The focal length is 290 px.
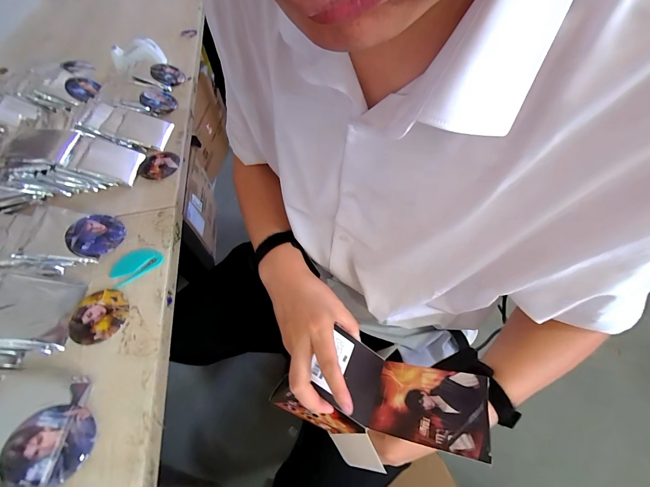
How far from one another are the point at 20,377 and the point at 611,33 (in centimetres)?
56.9

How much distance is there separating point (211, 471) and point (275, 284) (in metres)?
0.845

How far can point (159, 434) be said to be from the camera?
0.327 meters

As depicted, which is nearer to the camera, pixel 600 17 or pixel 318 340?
pixel 600 17

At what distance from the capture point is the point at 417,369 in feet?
1.188

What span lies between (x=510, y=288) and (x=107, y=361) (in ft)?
1.477

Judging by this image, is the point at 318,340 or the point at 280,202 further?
the point at 280,202

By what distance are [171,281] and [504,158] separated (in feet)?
1.392

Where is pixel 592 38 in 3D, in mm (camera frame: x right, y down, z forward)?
(132, -102, 144)

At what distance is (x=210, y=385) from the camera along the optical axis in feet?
3.106

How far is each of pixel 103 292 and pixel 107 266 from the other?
44mm

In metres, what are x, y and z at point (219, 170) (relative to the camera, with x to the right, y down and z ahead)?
(-0.562, -0.387, 1.548)

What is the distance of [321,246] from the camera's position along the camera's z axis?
15.61 inches

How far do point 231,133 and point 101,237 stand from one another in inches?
9.87

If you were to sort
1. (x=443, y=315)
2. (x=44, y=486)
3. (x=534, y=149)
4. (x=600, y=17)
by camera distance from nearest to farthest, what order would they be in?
(x=600, y=17) → (x=534, y=149) → (x=44, y=486) → (x=443, y=315)

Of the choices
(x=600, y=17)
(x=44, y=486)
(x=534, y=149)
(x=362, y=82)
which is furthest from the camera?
(x=44, y=486)

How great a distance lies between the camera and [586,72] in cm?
15.1

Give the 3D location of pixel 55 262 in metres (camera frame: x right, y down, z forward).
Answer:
(-0.382, 0.027, 0.412)

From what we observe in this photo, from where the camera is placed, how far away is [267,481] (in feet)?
2.893

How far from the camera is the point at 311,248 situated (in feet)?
1.325

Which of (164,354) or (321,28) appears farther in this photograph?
(164,354)

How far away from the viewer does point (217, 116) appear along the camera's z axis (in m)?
1.556

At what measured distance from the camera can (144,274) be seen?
0.418m
